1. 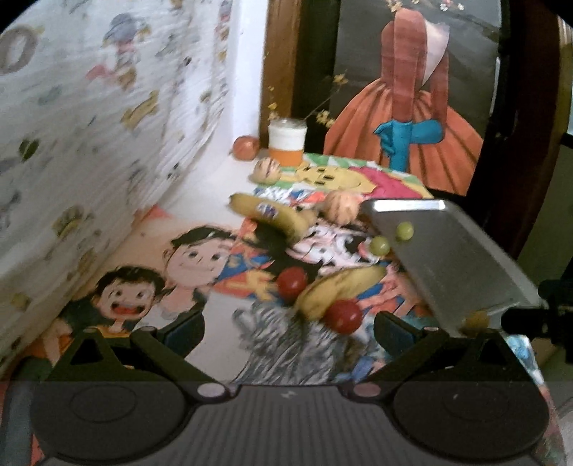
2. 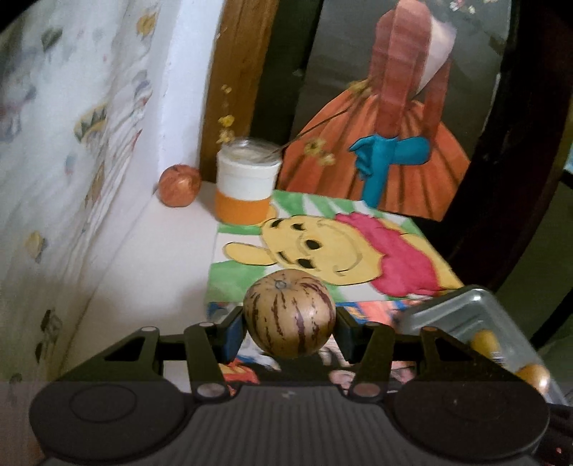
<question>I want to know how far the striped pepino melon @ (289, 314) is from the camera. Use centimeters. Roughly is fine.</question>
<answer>12 cm.</answer>
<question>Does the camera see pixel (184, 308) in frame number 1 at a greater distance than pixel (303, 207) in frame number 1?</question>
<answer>No.</answer>
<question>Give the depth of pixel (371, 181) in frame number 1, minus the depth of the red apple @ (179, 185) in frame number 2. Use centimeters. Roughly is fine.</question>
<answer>22 cm.</answer>
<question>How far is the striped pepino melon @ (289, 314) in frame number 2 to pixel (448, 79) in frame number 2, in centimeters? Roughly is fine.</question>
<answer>79 cm.</answer>
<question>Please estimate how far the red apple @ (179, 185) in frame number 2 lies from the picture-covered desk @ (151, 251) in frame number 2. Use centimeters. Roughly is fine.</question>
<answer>11 cm.</answer>
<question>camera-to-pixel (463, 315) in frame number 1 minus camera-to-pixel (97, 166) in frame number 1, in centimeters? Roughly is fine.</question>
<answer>5 cm.</answer>
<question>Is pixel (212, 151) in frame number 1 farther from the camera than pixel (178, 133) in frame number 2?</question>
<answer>Yes.</answer>
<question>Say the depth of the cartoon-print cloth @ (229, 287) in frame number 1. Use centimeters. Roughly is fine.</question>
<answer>25 cm.</answer>
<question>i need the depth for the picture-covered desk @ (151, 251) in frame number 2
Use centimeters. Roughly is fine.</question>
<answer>28 cm.</answer>
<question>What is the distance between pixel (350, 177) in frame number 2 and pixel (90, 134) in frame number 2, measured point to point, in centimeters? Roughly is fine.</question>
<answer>65 cm.</answer>
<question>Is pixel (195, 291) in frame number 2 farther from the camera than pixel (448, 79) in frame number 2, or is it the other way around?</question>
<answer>Pixel (448, 79) in frame number 2.</answer>
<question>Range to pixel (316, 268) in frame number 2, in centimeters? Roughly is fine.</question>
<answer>33 cm.</answer>
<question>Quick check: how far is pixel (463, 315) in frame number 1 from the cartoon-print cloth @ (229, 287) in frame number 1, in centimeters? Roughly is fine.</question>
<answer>25 cm.</answer>
